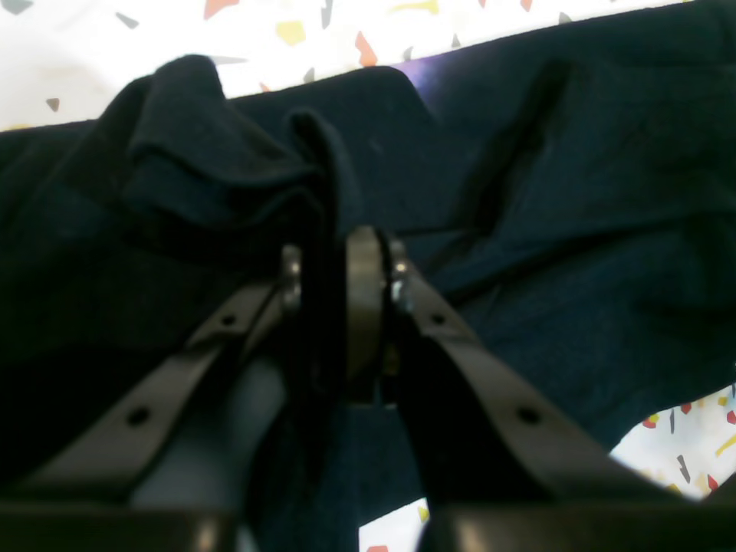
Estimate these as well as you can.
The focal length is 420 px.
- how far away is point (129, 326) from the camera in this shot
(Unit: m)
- 0.129 m
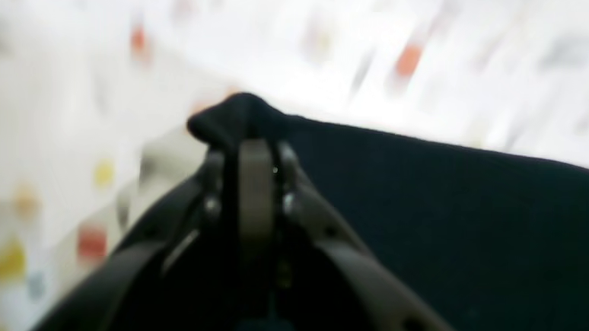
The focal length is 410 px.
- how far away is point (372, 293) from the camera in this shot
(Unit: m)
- 0.071 m
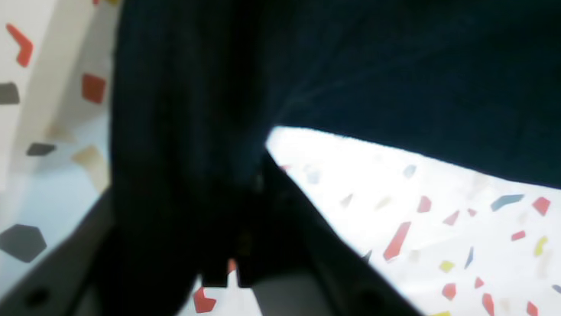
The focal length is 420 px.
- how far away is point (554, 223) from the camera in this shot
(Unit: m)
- 0.250 m
